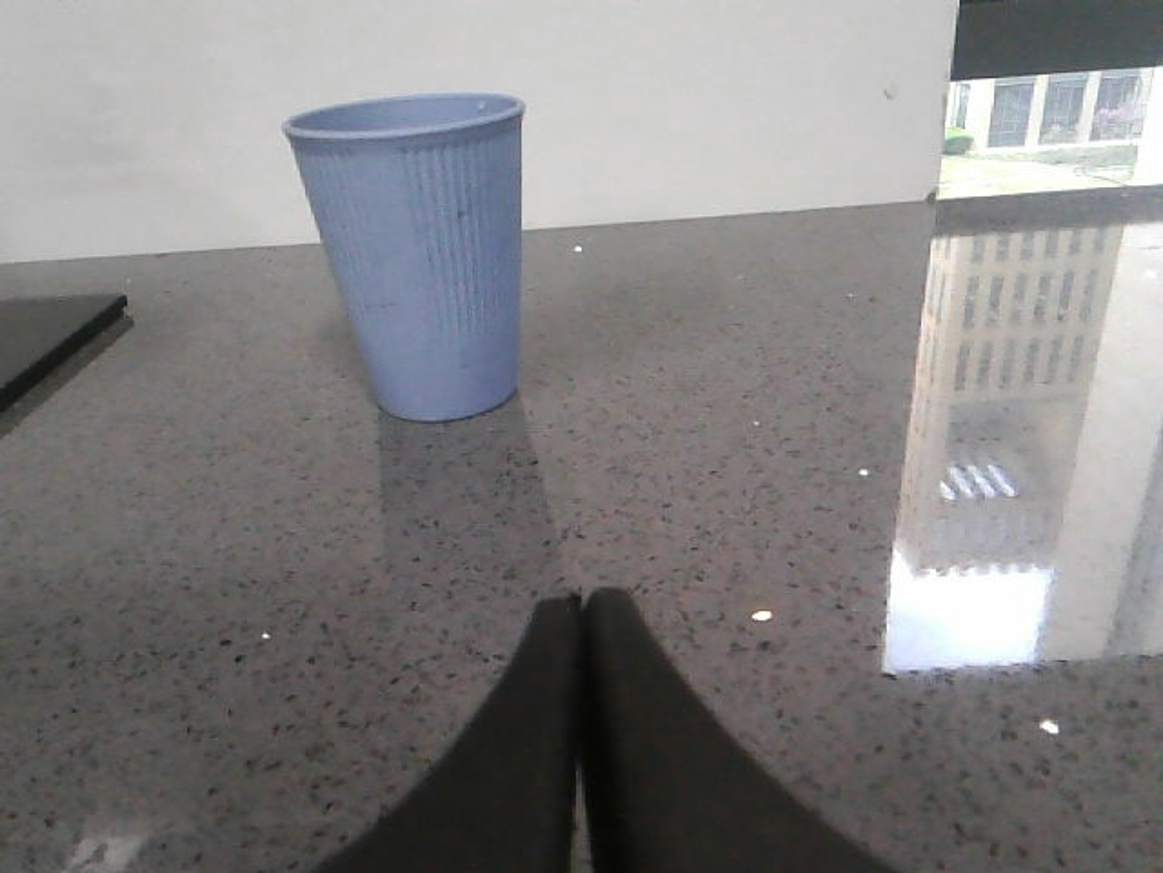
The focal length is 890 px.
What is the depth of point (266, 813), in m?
0.18
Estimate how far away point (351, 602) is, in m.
0.24
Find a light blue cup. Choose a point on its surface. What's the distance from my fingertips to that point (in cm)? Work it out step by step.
Where the fingertips would meet: pixel (593, 658), depth ≈ 11.7 cm
Light blue cup: pixel (409, 177), depth ≈ 28.3 cm
Ahead = object depth - fingertip depth = 28.3 - 11.7 = 16.6 cm
Right of the fingertips ≈ -5.7 cm
Down from the fingertips ≈ -10.8 cm
Total distance = sqrt(ahead^2 + right^2 + down^2) = sqrt(16.6^2 + (-5.7)^2 + (-10.8)^2) = 20.6 cm
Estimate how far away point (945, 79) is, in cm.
55.5
